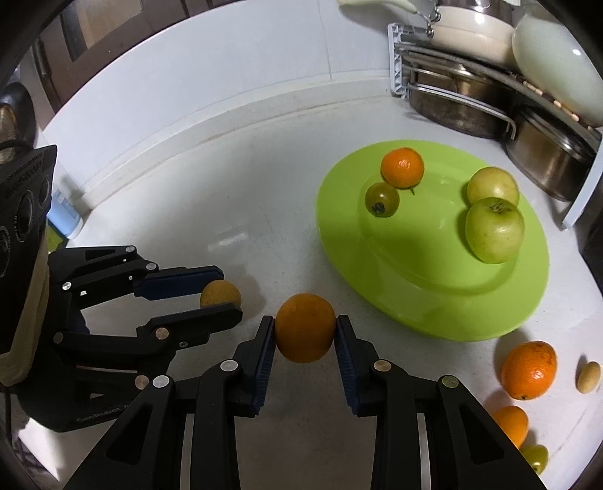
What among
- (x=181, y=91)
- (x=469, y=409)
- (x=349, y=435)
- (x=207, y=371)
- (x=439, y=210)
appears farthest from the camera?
(x=181, y=91)

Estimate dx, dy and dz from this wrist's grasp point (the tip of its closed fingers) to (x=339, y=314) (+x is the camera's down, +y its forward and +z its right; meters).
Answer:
(0.000, 0.021, 0.022)

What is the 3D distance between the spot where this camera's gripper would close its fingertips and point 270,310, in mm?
40

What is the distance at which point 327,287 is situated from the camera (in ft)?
0.534

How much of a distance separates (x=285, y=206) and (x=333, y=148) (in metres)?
0.115

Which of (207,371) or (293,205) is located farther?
(293,205)

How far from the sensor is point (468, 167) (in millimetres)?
192

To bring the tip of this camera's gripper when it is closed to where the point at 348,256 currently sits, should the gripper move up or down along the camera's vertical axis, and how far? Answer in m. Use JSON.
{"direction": "up", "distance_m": 0.038}

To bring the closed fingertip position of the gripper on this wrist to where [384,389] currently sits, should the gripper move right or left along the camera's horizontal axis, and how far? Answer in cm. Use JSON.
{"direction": "right", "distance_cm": 2.6}

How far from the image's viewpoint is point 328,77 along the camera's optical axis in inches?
13.02

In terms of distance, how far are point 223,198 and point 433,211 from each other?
21.7 centimetres

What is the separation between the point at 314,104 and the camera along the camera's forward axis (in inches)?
14.13

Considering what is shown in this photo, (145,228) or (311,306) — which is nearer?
(311,306)

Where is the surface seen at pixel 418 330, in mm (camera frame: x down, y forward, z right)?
(41, 117, 65)

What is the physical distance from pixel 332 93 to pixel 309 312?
1.352 ft

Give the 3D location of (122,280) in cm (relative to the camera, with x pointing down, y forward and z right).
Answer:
(1.3, 10.8, -11.0)

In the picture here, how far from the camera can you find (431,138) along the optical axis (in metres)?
0.260

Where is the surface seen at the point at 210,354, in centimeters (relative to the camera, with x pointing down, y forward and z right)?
(6.8, 14.7, -6.8)

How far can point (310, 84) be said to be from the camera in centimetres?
33.3

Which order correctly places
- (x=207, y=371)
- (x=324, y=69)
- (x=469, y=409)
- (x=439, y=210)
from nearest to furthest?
(x=469, y=409), (x=207, y=371), (x=439, y=210), (x=324, y=69)

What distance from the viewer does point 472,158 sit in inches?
7.59

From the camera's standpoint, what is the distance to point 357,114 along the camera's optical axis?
32.3 centimetres

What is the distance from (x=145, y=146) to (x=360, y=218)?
0.417 metres

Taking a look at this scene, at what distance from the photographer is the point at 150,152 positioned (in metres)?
0.330

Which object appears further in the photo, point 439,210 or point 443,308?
point 439,210

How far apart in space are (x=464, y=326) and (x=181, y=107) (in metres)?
0.478

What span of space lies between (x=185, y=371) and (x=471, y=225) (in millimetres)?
233
